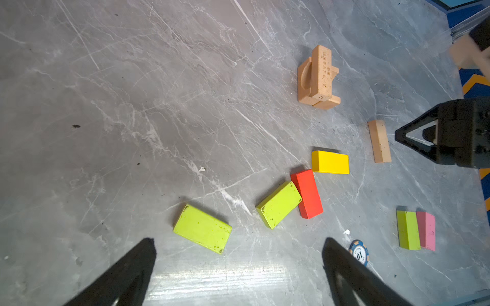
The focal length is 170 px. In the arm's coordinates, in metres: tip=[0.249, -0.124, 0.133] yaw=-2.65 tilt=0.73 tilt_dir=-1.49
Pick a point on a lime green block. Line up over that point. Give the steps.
Lime green block: pixel (199, 227)
Spot straight below the gripper: (205, 217)
Error right in the picture ~ -0.005 m
Error up in the picture ~ -0.010 m
Picture right, in the arm's axes = (cos(yaw), sin(yaw)) = (cos(-2.65), sin(-2.65)) = (-0.882, -0.472)
Picture up, in the arm's axes = (-sin(yaw), cos(yaw)) = (0.472, -0.882)
Move = error right * picture right + error up * picture up = -0.005 * (-0.882, -0.472) + (-0.010) * (0.472, -0.882) = (0.000, 0.011) m
Goal = tip + move = (0.249, -0.124) + (0.000, 0.011) = (0.249, -0.113) m
Length of the move = sqrt(0.000**2 + 0.011**2) = 0.011 m
Lined up before moving (within 0.02 m)? 0.011 < 0.02, so yes
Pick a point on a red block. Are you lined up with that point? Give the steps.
Red block: pixel (303, 179)
Spot straight below the gripper: (205, 217)
Error right in the picture ~ 0.138 m
Error up in the picture ~ 0.040 m
Picture right, in the arm's axes = (cos(yaw), sin(yaw)) = (cos(-2.65), sin(-2.65)) = (-0.882, -0.472)
Picture up, in the arm's axes = (-sin(yaw), cos(yaw)) = (0.472, -0.882)
Move = error right * picture right + error up * picture up = 0.138 * (-0.882, -0.472) + 0.040 * (0.472, -0.882) = (-0.103, -0.100) m
Goal = tip + move = (0.249, -0.124) + (-0.103, -0.100) = (0.146, -0.224) m
Length of the move = sqrt((-0.103)**2 + (-0.100)**2) = 0.144 m
Lined up (within 0.02 m)? 0.144 >= 0.02, so no
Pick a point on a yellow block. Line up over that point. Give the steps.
Yellow block: pixel (329, 163)
Spot straight below the gripper: (205, 217)
Error right in the picture ~ 0.188 m
Error up in the picture ~ 0.064 m
Picture right, in the arm's axes = (cos(yaw), sin(yaw)) = (cos(-2.65), sin(-2.65)) = (-0.882, -0.472)
Picture up, in the arm's axes = (-sin(yaw), cos(yaw)) = (0.472, -0.882)
Move = error right * picture right + error up * picture up = 0.188 * (-0.882, -0.472) + 0.064 * (0.472, -0.882) = (-0.136, -0.145) m
Goal = tip + move = (0.249, -0.124) + (-0.136, -0.145) = (0.113, -0.269) m
Length of the move = sqrt((-0.136)**2 + (-0.145)**2) = 0.199 m
Lined up before moving (within 0.02 m)? 0.199 >= 0.02, so no
